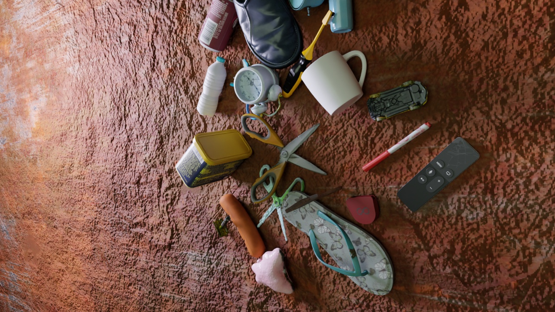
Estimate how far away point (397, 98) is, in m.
0.654
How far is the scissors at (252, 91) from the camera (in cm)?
85.9
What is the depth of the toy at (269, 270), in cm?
86.7
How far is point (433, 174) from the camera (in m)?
0.653
